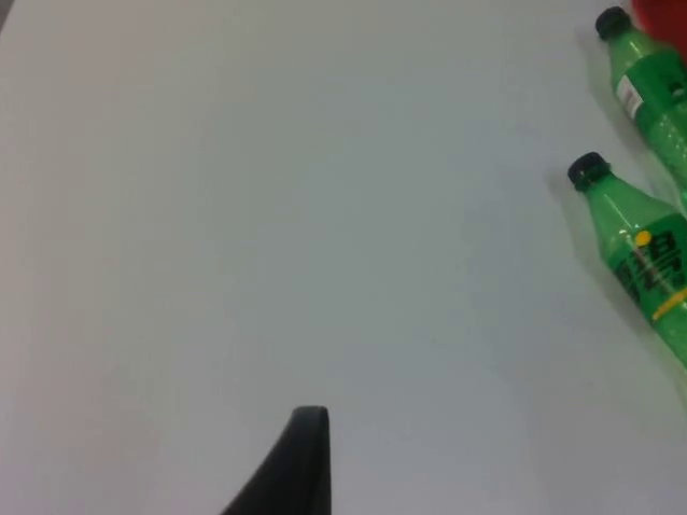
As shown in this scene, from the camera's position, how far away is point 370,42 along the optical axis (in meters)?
0.658

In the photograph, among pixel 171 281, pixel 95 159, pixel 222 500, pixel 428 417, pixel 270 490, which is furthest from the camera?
pixel 95 159

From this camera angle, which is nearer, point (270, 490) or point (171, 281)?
point (270, 490)

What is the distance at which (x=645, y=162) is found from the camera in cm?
57.9

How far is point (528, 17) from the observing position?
2.252ft

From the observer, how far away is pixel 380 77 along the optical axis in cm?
63.1

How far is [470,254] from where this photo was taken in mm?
519

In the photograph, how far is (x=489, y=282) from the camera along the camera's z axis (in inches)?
19.89

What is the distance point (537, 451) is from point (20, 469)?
0.329 meters

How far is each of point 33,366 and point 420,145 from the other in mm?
352

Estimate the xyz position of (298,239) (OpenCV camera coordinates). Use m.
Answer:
(-0.035, -0.014, 0.522)

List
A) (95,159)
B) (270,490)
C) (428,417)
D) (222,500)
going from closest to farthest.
(270,490) < (222,500) < (428,417) < (95,159)

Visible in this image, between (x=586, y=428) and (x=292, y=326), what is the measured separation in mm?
213

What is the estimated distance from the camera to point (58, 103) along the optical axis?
0.596 m

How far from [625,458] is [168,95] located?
0.475 m

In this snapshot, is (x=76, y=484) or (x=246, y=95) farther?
(x=246, y=95)

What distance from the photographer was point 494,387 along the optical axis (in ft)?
1.501

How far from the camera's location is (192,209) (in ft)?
1.754

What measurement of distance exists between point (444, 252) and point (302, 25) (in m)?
0.298

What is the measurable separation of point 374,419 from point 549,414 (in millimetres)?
120

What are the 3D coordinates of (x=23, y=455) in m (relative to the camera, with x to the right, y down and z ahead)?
(-0.202, 0.125, 0.420)

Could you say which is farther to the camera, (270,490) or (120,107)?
(120,107)

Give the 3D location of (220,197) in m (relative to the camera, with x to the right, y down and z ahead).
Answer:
(-0.101, -0.049, 0.543)
